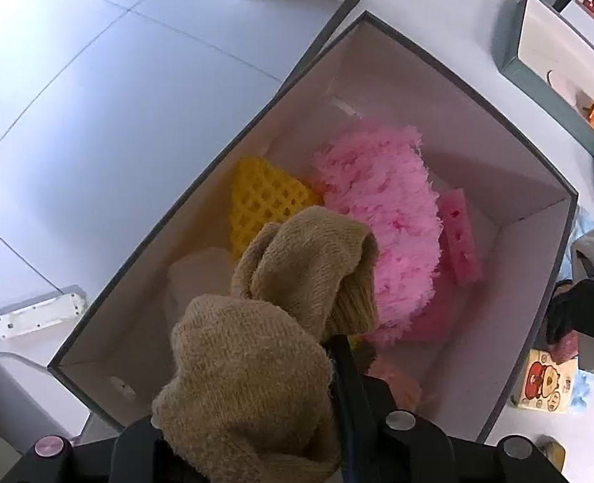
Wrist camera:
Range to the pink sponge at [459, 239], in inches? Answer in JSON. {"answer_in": 10.3}
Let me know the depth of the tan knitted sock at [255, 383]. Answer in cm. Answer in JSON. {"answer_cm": 7.2}
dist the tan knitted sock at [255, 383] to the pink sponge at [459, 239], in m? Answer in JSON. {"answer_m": 0.230}
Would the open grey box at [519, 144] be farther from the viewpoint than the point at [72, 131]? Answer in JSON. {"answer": false}
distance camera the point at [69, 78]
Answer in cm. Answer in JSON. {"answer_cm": 85.0}
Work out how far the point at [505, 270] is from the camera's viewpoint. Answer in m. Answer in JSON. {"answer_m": 0.266}
